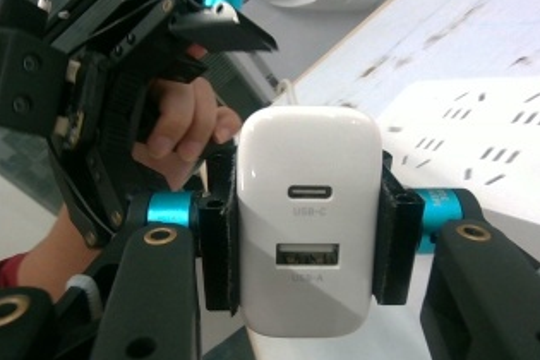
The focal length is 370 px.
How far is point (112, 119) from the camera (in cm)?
18.1
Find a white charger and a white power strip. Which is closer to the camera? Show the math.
White charger: pixel (309, 148), depth ≈ 9.0 cm
White power strip: pixel (518, 139), depth ≈ 17.3 cm
Comparison: 9.0 < 17.3
Answer: white charger
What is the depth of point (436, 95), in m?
0.240
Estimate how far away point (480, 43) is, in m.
0.305
